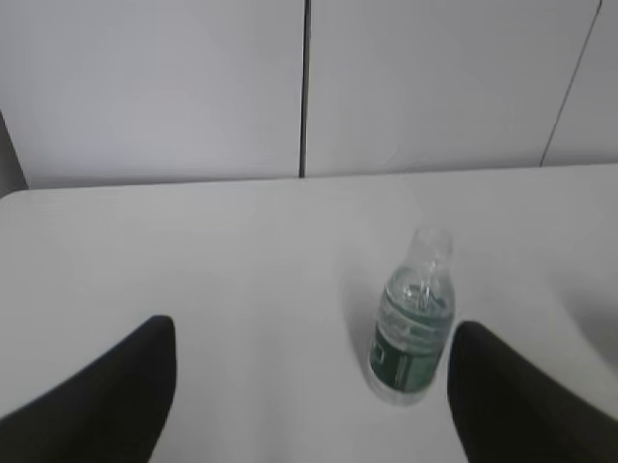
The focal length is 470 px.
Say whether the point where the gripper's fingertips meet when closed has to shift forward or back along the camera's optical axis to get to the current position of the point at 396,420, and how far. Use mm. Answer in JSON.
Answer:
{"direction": "forward", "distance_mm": 293}

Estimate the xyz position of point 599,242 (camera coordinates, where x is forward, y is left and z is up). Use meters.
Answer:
(0.596, -0.358, -0.031)

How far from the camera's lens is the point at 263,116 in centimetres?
66.4

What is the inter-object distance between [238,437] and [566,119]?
66.3 centimetres

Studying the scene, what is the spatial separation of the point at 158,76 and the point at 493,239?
47.1 cm

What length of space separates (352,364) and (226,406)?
12.2 cm

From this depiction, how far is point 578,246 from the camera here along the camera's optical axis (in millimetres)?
590

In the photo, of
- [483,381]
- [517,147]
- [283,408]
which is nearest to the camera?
[483,381]

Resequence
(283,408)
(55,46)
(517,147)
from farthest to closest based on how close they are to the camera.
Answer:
(517,147)
(55,46)
(283,408)

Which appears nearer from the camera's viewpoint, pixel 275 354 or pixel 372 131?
pixel 275 354

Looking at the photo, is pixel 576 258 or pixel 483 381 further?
pixel 576 258

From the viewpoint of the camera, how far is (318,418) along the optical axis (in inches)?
16.23

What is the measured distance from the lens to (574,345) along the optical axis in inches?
18.78

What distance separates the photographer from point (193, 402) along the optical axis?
0.420m

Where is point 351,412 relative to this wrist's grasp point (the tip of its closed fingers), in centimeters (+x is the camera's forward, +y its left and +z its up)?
(29.7, -3.2, -13.8)

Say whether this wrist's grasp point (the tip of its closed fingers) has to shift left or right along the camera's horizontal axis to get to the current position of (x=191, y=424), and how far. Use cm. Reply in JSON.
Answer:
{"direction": "left", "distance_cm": 10.4}

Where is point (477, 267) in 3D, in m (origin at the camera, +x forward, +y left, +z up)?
(0.558, -0.194, -0.058)

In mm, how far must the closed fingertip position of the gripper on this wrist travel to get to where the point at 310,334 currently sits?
368

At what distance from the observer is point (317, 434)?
401 mm

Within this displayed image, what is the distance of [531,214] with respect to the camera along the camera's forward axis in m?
0.638

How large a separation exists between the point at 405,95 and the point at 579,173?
0.292 m

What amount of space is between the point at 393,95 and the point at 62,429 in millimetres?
657

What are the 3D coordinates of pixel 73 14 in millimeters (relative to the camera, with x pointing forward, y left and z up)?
(548, 273, 233)

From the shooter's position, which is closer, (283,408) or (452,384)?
(452,384)

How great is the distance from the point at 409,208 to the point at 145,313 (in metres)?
0.357

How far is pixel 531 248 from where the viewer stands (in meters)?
0.586

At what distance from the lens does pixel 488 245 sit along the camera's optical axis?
58.9 cm
